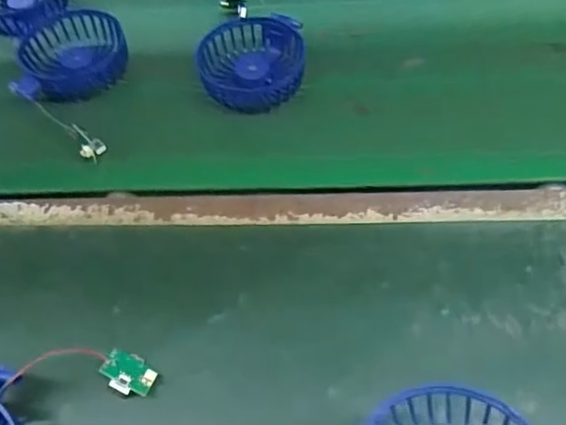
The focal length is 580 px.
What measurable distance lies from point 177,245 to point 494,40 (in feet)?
1.034

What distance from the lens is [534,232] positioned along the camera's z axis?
38.9cm

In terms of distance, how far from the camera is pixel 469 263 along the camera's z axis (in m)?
0.377

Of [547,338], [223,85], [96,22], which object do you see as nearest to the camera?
[547,338]

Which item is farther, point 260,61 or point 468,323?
point 260,61

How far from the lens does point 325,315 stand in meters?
0.368

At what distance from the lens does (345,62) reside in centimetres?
49.2

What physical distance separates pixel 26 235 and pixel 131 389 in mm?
147

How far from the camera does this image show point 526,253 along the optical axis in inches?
14.95

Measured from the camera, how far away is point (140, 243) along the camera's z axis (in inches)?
15.85

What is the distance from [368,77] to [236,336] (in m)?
0.251

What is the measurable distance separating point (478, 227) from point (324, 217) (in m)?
0.105

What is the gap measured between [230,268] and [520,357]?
0.188 m

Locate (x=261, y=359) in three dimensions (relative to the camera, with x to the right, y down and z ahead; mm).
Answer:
(-13, 89, 354)

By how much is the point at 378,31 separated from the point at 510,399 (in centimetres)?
32.6

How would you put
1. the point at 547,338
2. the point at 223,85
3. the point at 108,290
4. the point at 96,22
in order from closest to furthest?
the point at 547,338 → the point at 108,290 → the point at 223,85 → the point at 96,22

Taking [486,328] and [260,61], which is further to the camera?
[260,61]

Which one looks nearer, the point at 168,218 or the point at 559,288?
the point at 559,288

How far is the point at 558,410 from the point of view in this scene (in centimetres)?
33.0

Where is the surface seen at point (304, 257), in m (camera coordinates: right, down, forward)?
(0.015, 0.030, 0.389)

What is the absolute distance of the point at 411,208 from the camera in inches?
16.13

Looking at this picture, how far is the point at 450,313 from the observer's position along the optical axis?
1.184 ft

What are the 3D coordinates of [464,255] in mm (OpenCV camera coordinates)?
(119, 28, 380)
